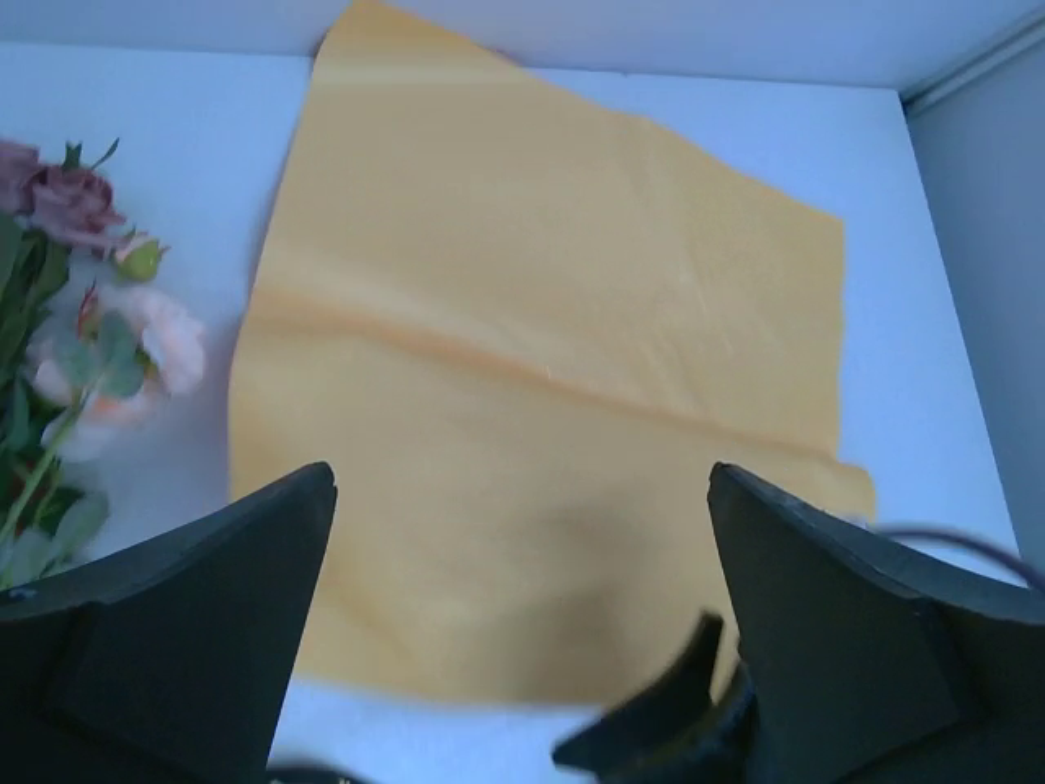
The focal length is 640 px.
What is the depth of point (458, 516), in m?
0.476
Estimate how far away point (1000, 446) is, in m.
0.781
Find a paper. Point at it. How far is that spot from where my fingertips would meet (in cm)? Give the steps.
Where the fingertips would meet: pixel (519, 476), depth ~ 14.9 cm
Paper: pixel (531, 311), depth ~ 52.5 cm
Ahead = object depth - fingertip depth = 52.5 - 14.9 = 37.6 cm
Right of the fingertips ~ 0.5 cm
Down from the fingertips ~ -9.2 cm
Straight-line distance = sqrt(ahead**2 + right**2 + down**2) = sqrt(37.6**2 + 0.5**2 + (-9.2)**2) = 38.7 cm
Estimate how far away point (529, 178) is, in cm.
54.2
